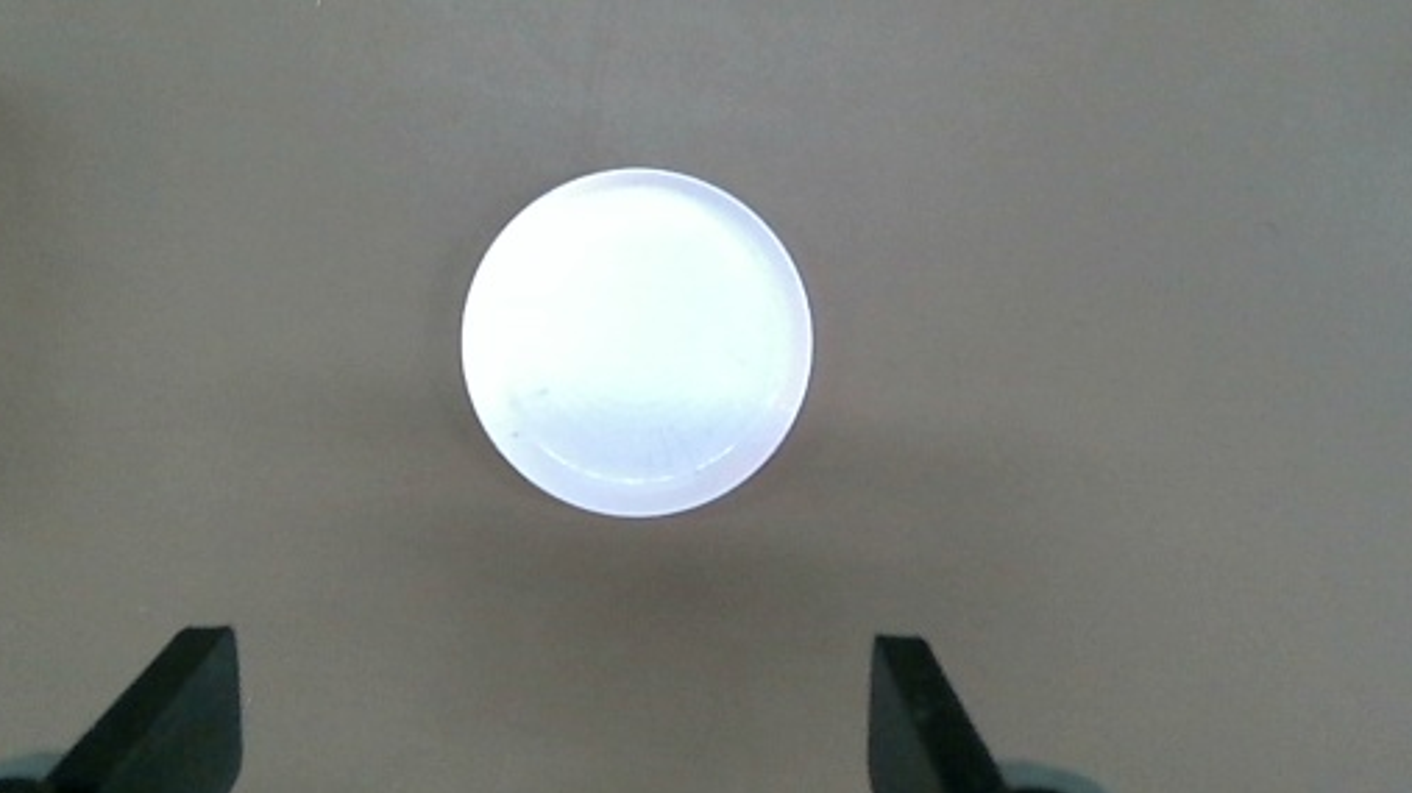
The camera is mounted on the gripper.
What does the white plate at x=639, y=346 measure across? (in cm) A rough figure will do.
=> 18
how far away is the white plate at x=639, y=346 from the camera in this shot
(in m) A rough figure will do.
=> 0.58
